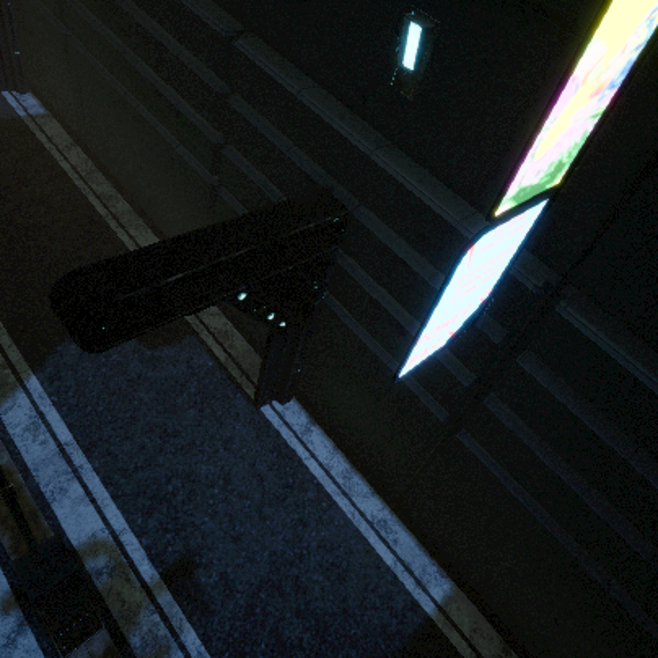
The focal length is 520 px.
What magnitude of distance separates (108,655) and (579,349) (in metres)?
7.37

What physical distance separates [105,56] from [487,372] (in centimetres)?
1002

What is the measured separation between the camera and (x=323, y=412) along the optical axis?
10.6 metres

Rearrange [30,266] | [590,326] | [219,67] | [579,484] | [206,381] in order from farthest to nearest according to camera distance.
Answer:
1. [30,266]
2. [206,381]
3. [219,67]
4. [579,484]
5. [590,326]

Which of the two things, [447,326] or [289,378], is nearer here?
[447,326]

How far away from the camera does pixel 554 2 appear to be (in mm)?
3983

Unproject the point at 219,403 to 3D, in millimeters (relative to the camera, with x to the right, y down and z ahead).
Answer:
(-2028, 1351, 10537)

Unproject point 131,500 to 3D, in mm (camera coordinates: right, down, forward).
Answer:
(-3094, 2683, 9204)

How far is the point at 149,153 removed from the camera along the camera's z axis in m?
11.7

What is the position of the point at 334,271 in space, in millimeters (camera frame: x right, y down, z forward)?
(121, -916, 8009)

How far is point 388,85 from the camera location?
5.96m

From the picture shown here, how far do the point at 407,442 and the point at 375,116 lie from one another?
5.27m

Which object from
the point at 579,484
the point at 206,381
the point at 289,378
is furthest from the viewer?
the point at 206,381

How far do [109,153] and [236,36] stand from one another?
22.7ft

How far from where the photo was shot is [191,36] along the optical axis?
8.23 meters

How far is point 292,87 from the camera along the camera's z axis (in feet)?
23.0

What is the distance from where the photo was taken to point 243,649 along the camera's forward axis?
8271mm

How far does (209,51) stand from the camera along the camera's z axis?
26.3ft

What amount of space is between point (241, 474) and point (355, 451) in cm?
211

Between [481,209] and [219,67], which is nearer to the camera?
[481,209]

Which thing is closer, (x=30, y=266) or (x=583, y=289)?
(x=583, y=289)

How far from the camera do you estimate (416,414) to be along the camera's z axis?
8006 mm

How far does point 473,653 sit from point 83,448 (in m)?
7.16
